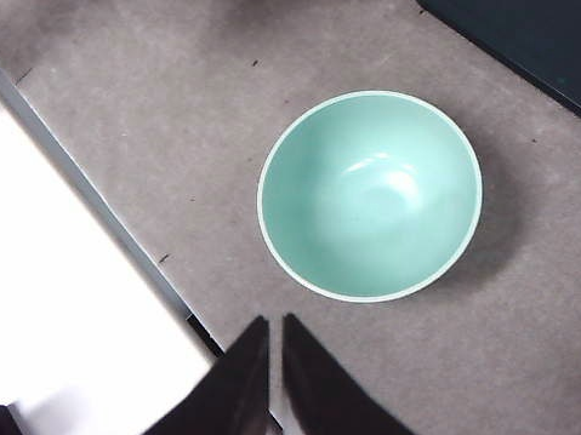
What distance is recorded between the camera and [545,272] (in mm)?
312

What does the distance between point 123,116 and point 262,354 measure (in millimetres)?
359

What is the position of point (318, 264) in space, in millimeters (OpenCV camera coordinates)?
(16, 28, 319)

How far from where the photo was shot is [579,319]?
0.987 feet

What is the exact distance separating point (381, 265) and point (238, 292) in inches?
3.79

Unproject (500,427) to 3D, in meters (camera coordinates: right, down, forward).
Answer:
(0.110, 0.111, 0.297)

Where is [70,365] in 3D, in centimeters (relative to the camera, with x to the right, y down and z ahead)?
(-15.0, 10.1, 37.3)

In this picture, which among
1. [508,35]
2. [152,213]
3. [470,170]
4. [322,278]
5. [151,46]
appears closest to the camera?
[470,170]

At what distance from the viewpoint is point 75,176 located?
42.2 cm

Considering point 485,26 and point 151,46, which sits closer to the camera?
point 485,26

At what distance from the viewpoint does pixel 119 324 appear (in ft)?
1.222

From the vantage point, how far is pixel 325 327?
1.107 ft

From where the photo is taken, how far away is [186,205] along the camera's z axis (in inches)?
15.15

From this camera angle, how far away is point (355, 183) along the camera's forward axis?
35.1cm

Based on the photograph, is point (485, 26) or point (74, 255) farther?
point (74, 255)

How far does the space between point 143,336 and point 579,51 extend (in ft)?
1.079

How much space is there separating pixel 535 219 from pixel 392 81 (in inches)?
5.01

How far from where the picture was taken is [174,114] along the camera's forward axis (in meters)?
0.409

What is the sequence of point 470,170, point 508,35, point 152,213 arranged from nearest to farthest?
point 470,170 < point 508,35 < point 152,213

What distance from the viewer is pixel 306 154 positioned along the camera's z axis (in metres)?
0.331

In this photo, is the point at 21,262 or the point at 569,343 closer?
the point at 569,343

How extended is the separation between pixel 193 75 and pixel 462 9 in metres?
0.198

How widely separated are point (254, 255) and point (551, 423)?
0.192m
